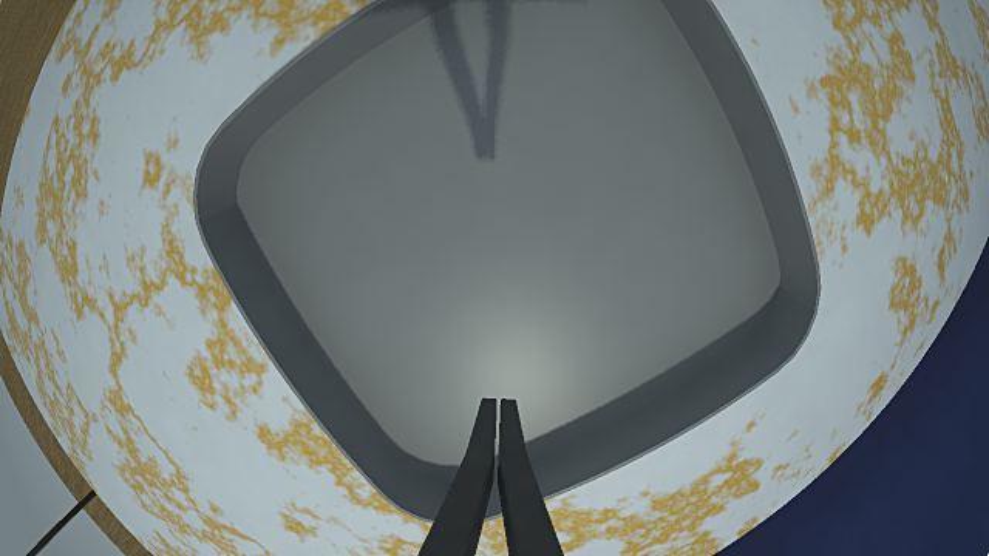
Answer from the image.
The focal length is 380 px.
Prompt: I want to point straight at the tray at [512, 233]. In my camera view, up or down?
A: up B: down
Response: A

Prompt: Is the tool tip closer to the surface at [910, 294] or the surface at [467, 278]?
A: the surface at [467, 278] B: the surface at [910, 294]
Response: A

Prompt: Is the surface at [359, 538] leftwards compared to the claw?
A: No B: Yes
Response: B

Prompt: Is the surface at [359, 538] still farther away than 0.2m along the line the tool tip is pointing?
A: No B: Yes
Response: A

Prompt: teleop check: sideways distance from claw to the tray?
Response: right: 0.005m

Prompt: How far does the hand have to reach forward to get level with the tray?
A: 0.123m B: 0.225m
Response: A

